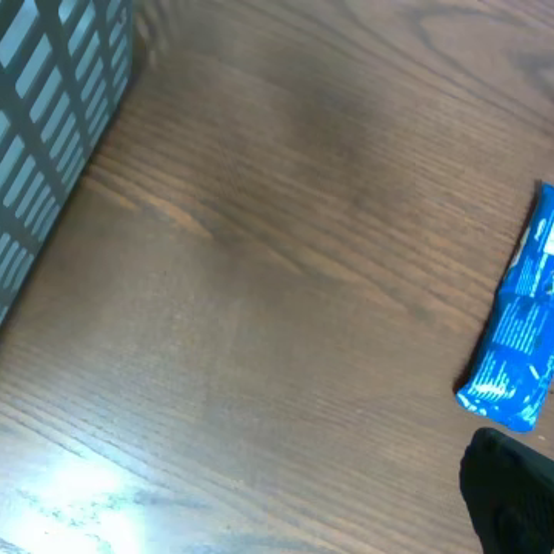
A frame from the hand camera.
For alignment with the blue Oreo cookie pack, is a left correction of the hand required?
No.

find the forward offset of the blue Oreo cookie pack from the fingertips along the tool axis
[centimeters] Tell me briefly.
Still 25.7 cm.

